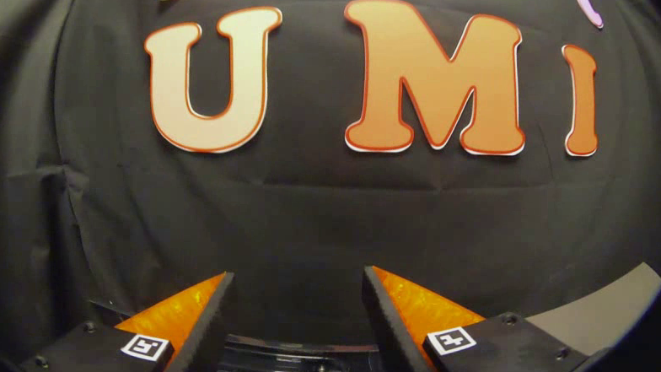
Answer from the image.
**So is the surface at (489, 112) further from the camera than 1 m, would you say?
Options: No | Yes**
No

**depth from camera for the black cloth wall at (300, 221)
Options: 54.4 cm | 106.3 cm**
54.4 cm

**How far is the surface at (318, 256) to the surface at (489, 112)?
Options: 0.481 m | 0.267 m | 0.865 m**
0.481 m

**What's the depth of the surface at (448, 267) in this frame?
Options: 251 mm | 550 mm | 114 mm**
550 mm

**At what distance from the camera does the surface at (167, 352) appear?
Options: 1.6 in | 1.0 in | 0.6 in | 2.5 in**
2.5 in

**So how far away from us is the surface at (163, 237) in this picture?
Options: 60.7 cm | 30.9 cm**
60.7 cm

